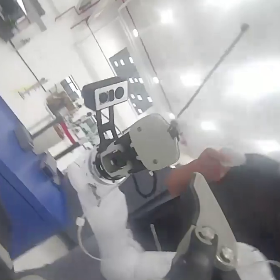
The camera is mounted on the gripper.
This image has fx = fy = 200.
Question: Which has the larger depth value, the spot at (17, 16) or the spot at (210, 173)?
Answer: spot at (17, 16)

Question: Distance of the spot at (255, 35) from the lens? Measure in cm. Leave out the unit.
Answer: 472

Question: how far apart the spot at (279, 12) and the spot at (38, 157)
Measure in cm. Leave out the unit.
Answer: 502

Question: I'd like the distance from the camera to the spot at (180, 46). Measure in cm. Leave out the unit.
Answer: 641

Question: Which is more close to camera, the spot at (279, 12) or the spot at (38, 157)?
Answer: spot at (38, 157)

